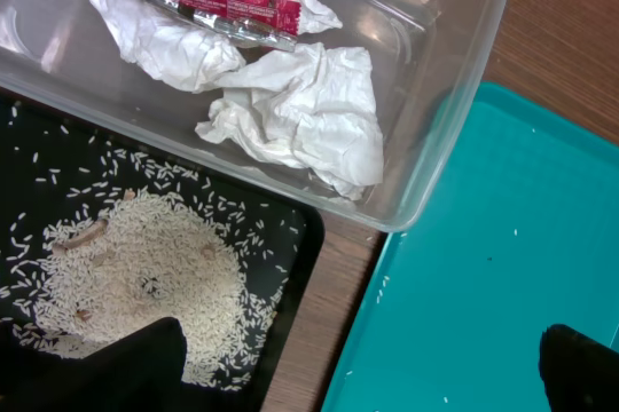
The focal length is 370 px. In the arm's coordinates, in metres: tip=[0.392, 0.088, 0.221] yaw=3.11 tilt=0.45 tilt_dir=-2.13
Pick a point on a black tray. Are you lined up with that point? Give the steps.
Black tray: pixel (300, 230)
Where the gripper would land: (300, 228)
Offset right in the picture ≈ 0.000 m
Offset up in the picture ≈ -0.002 m
Picture right, in the arm's axes = (cos(yaw), sin(yaw)) = (cos(3.11), sin(3.11)) = (-1.000, 0.032)
Picture up, in the arm's axes = (-sin(yaw), cos(yaw)) = (-0.032, -1.000)
Move = offset right × picture right + offset up × picture up = 0.000 × (-1.000, 0.032) + (-0.002) × (-0.032, -1.000) = (0.000, 0.002) m
New position = tip + move = (0.392, 0.088) + (0.000, 0.002) = (0.392, 0.090) m
Distance to move = √(0.000² + 0.002²) = 0.002 m
Lined up (within 0.02 m)? 0.002 < 0.02, so yes
